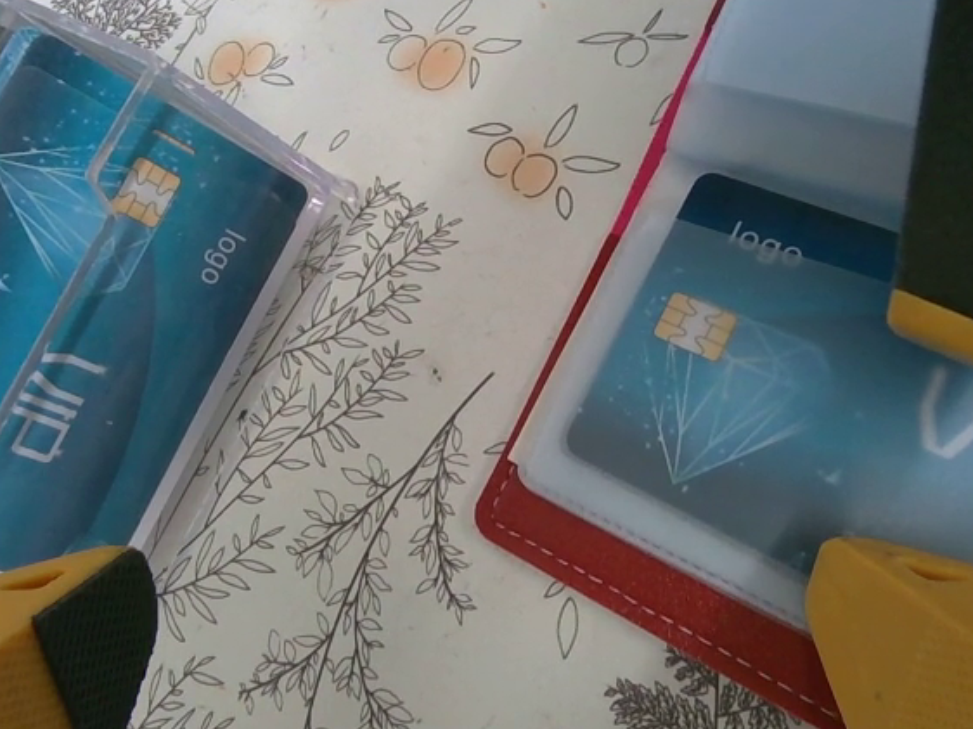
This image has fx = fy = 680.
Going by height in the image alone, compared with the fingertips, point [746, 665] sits lower.
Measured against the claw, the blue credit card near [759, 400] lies right.
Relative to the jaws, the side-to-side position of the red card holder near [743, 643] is 1.6 inches right.
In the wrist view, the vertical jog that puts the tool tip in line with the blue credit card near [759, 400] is 0.6 inches up.
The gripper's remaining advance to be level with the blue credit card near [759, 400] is 0.8 inches.
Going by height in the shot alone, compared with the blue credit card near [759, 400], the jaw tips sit lower.
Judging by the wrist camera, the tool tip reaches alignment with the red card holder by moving down.
